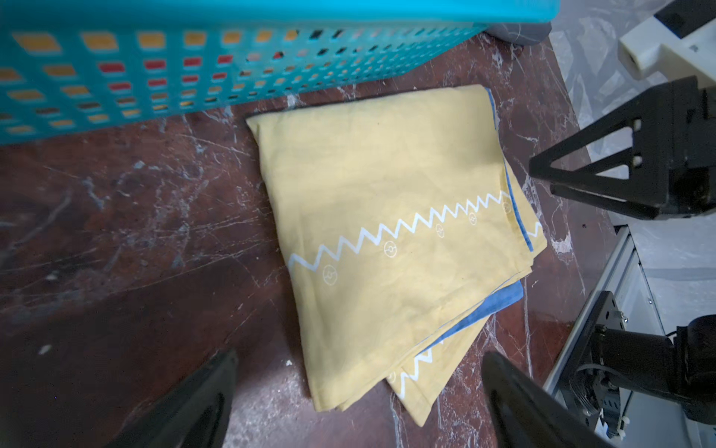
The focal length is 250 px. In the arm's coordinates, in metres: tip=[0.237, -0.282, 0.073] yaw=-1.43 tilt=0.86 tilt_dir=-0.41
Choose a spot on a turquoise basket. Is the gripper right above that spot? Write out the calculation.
Turquoise basket: pixel (100, 66)
Spot straight below the gripper: (311, 341)
Error right in the picture ≈ -0.085 m
Error up in the picture ≈ 0.081 m
Picture right, in the arm's axes = (cos(yaw), sin(yaw)) = (cos(-1.43), sin(-1.43)) = (0.140, -0.990)
Picture up, in the arm's axes = (-sin(yaw), cos(yaw)) = (0.990, 0.140)
Move = error right · picture right + error up · picture up = -0.085 · (0.140, -0.990) + 0.081 · (0.990, 0.140) = (0.068, 0.095) m
New position = tip + move = (0.237, -0.282) + (0.068, 0.095) = (0.305, -0.187) m
Distance to move = √(0.068² + 0.095²) = 0.117 m
Lined up (within 0.02 m)? 0.117 ≥ 0.02, so no
